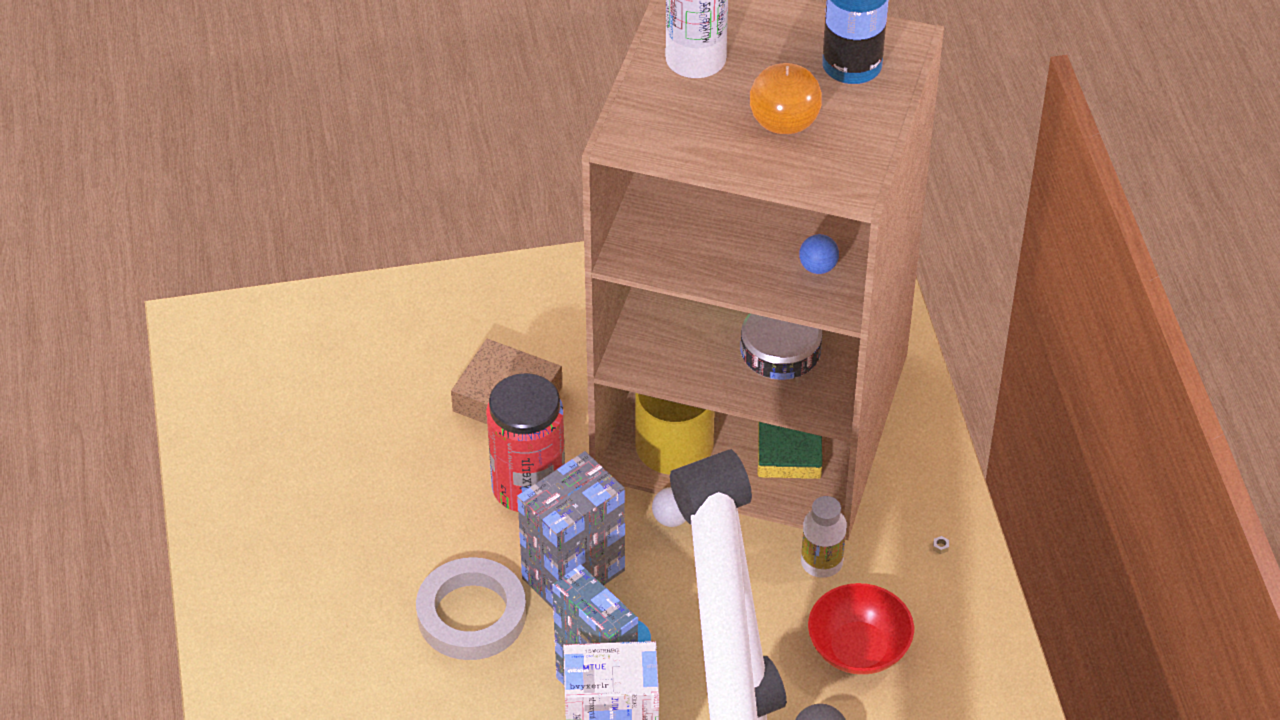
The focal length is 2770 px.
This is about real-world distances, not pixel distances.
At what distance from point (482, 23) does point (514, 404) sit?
1.89 m

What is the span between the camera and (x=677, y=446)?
2993mm

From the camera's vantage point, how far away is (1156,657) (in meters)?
3.11

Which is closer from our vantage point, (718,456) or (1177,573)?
(718,456)

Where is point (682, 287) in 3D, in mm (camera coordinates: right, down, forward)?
(42, -72, 2765)

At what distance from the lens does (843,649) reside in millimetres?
2885

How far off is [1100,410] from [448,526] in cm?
77.4

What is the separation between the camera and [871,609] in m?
2.91

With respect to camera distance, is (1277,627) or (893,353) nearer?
(1277,627)

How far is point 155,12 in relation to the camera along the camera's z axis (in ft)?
15.43

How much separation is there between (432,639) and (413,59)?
6.324 feet

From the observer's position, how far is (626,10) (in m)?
4.71

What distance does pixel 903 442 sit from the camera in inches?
120.82

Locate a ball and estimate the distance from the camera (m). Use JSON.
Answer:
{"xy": [667, 509], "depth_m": 2.963}

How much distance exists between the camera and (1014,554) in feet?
12.12

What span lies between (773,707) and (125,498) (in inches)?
64.11

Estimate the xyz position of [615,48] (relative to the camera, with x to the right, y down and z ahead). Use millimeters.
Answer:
(-41, -523, 4645)

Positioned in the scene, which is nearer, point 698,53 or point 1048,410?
point 698,53
